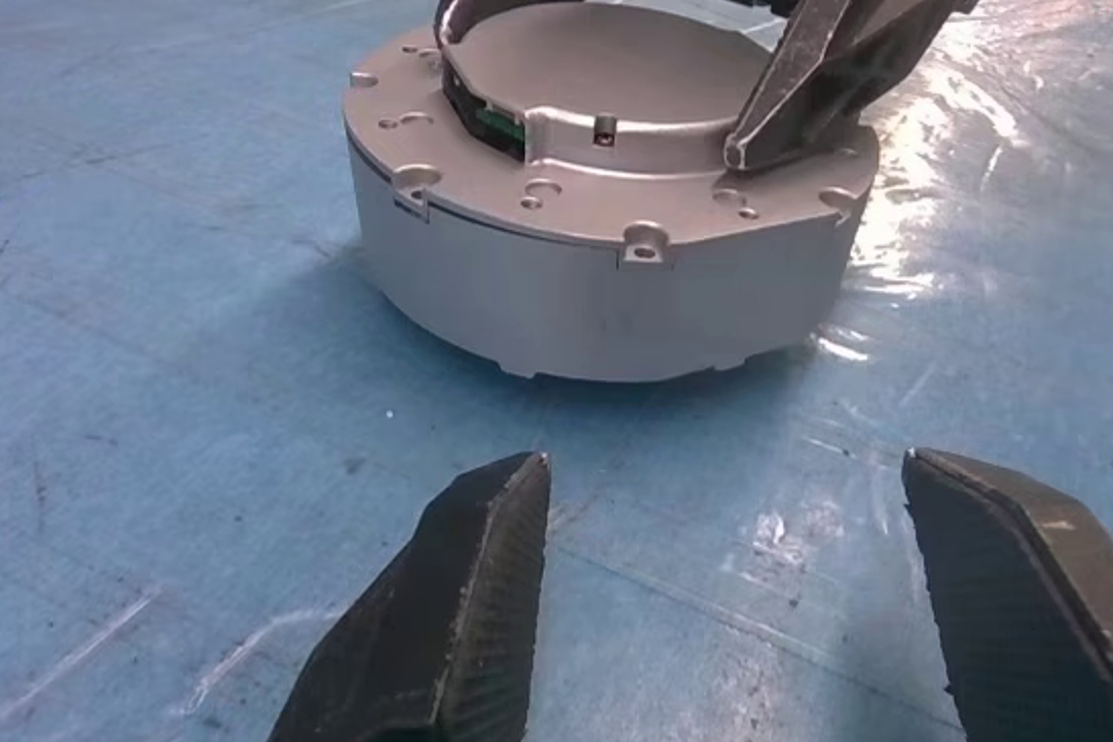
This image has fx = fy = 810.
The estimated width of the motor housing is 3.1 inches.
